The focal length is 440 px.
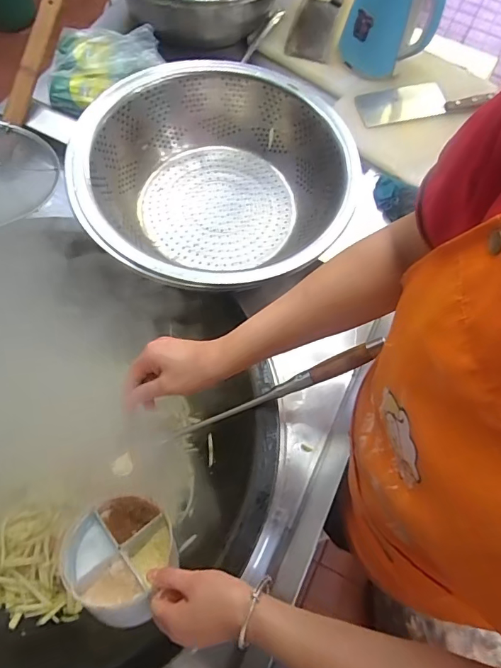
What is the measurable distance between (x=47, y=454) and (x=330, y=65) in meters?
1.063

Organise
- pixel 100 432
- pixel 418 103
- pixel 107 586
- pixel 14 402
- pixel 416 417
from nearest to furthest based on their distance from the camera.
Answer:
1. pixel 416 417
2. pixel 107 586
3. pixel 14 402
4. pixel 100 432
5. pixel 418 103

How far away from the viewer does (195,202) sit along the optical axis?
818 millimetres

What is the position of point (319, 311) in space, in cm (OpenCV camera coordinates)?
(7.6, -2.6, 48.7)

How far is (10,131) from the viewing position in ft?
2.868

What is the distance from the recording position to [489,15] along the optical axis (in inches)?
85.93

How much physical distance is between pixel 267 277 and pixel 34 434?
21.77 inches

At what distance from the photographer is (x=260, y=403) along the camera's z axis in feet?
2.347

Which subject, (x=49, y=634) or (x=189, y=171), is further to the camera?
(x=189, y=171)

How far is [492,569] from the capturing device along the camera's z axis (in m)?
0.266

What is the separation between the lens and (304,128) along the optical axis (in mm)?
797

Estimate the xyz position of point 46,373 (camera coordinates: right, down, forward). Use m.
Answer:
(-0.384, 0.073, 0.823)

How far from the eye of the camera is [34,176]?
873 millimetres

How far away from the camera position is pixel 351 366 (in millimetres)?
632

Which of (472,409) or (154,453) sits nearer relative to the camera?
(472,409)

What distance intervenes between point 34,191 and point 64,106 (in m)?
0.211

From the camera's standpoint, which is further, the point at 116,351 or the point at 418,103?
the point at 418,103

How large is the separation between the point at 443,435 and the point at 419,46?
99.0 cm

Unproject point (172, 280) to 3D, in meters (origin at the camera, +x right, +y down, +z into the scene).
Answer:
(-0.110, -0.076, 0.616)

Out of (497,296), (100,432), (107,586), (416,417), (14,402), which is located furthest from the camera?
(100,432)

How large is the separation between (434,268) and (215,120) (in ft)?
2.206

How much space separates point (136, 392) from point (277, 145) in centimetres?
57.7

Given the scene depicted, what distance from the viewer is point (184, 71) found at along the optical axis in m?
0.772
